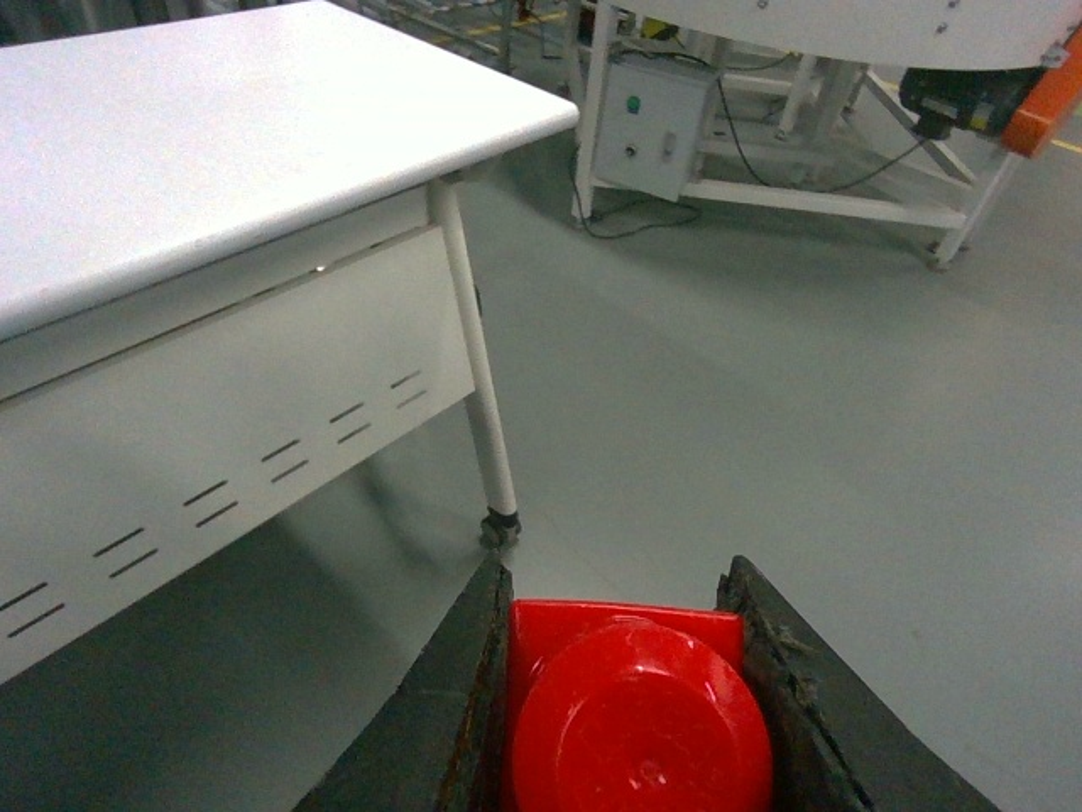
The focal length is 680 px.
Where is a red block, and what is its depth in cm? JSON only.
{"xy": [629, 707], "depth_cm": 7.0}
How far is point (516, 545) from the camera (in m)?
1.225
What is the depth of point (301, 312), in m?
0.741
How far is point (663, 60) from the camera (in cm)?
170.0
